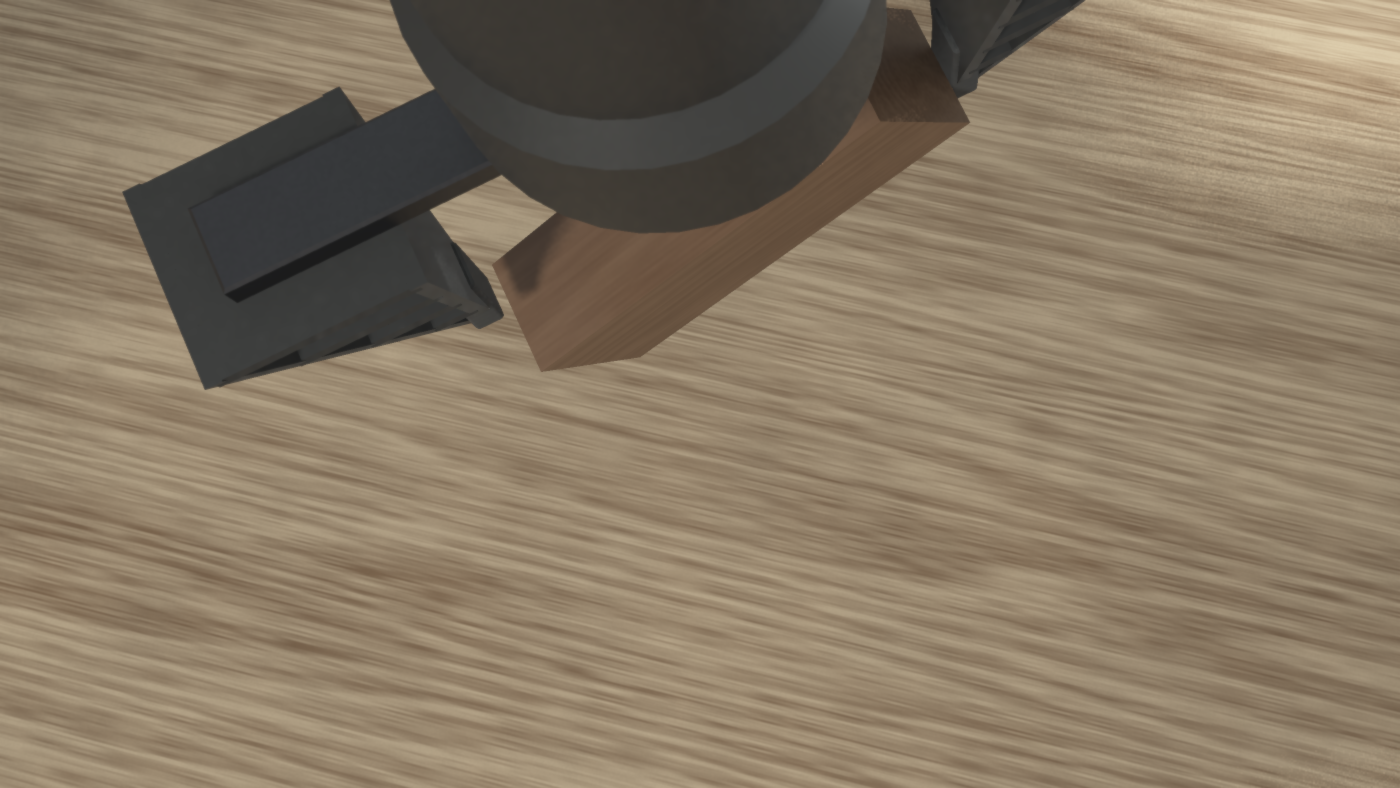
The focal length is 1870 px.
point <1222, 99> / point <472, 251> distance (inches)	11
range delta point <1222, 99> minus point <184, 683> (inches)	5
viewer distance to point <472, 251> (inches)	25
point <1187, 125> or point <699, 219> nearer camera	point <699, 219>
less depth (point <272, 219> vs point <738, 356>)	point <272, 219>
